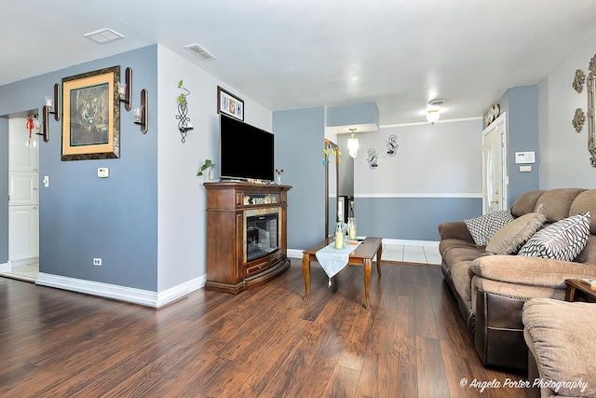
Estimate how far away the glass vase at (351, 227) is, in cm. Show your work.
Opposite edges: (351, 217), (352, 240)
Physical span ≈ 26.5 cm
Span in the image = √((352 − 351)² + (240 − 217)²) = 23 px
Focal length ≈ 290 px
Distance = focal length × physical span ÷ span in the image = 290 × 26.5 ÷ 23 = 334.1 cm
